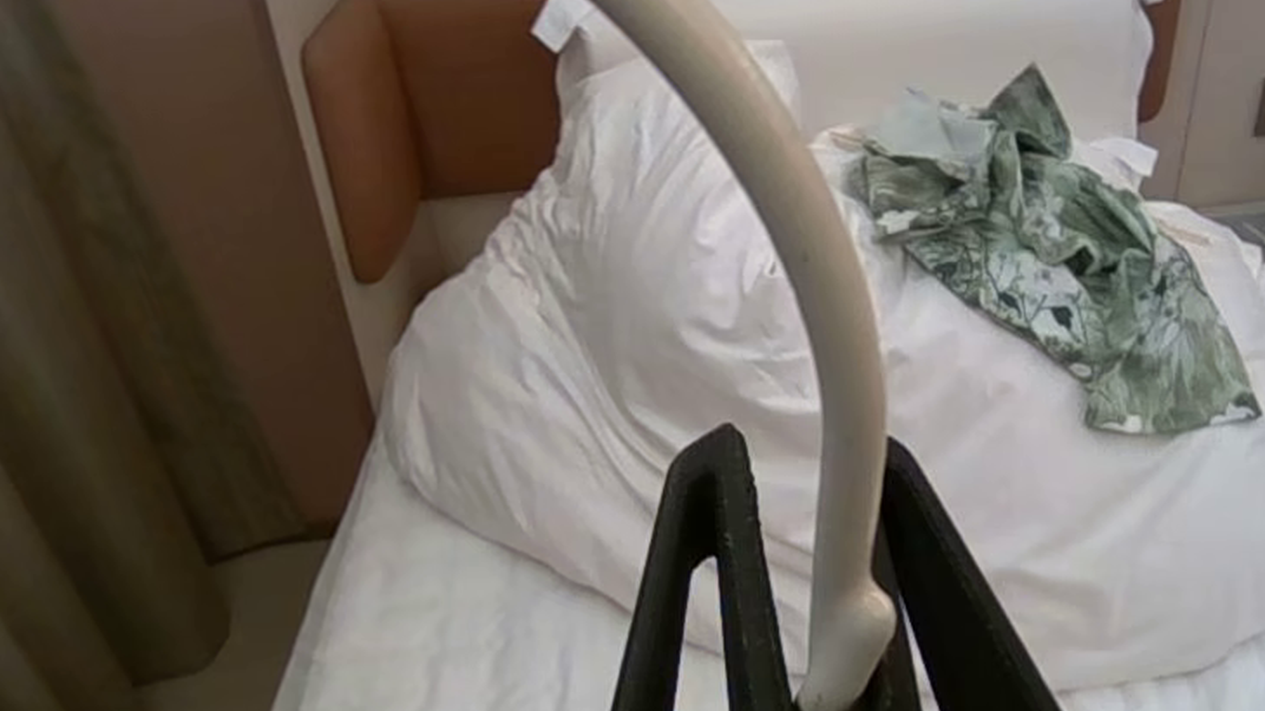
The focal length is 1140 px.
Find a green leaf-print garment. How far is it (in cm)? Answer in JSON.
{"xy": [1052, 240], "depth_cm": 96.8}
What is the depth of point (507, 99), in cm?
155.2
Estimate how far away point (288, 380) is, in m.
2.027
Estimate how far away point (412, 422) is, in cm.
129.1
